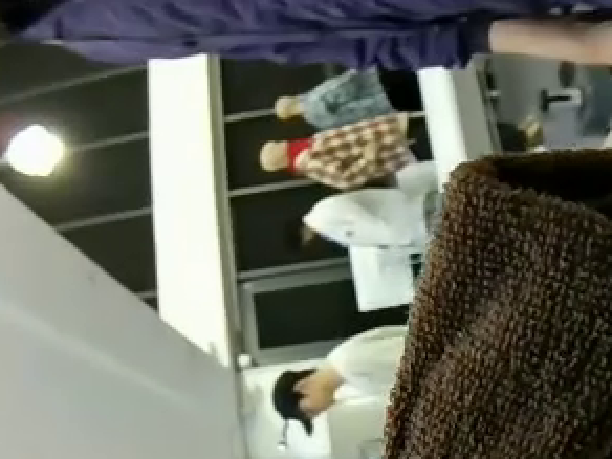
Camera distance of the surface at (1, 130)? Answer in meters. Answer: 6.31
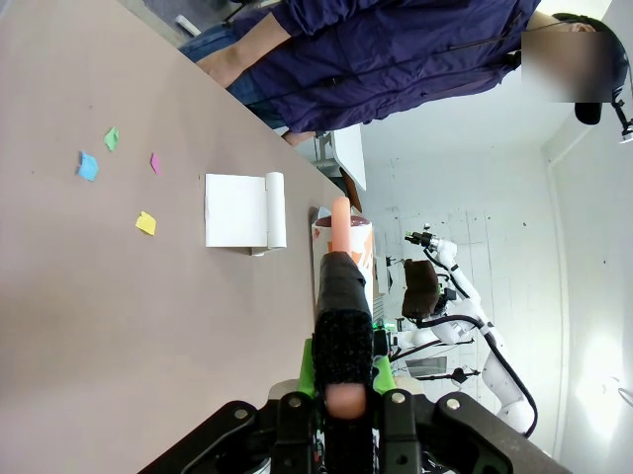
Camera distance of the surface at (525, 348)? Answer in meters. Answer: 3.26
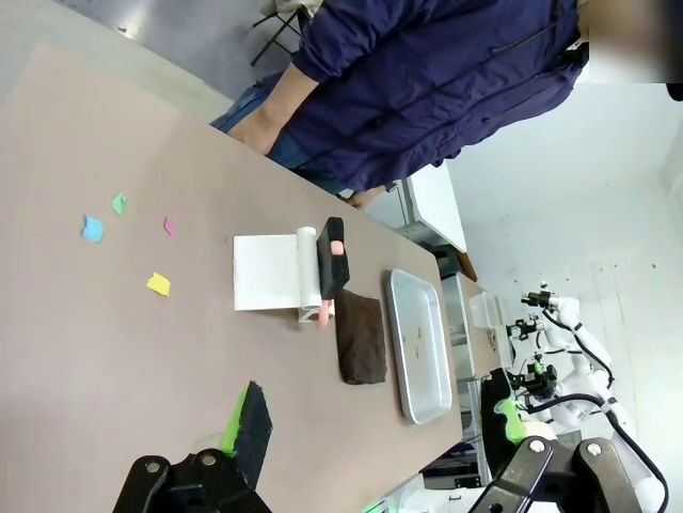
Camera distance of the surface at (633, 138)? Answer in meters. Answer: 2.45
